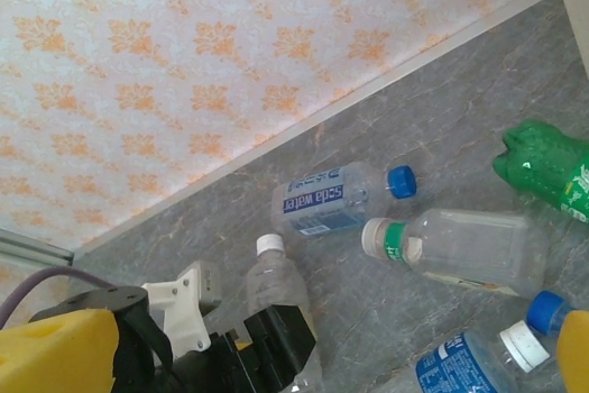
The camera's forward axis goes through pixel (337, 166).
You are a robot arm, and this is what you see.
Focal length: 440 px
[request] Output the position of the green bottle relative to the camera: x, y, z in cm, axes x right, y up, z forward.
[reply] (18.4, -1.6, 32.3)
